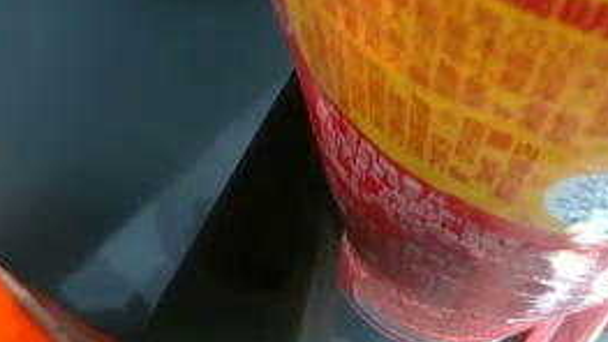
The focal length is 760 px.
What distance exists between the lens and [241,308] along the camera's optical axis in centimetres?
8.2

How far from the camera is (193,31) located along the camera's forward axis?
33.1 cm

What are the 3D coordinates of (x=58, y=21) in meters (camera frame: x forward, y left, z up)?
(0.338, 0.101, 0.064)

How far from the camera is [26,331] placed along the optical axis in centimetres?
17.4

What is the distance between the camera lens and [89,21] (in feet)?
1.106

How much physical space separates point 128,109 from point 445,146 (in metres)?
0.270

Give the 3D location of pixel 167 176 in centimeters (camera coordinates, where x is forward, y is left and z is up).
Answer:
(29.8, 4.9, -0.2)

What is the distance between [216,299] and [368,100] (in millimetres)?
34

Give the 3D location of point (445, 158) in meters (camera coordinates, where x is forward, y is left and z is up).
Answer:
(0.058, -0.011, 0.001)

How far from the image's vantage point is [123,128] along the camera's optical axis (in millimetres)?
311

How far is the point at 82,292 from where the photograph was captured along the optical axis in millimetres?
280

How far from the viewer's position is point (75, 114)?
31.6 centimetres

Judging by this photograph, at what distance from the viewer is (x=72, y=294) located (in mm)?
280

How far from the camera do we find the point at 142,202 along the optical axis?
11.57 inches
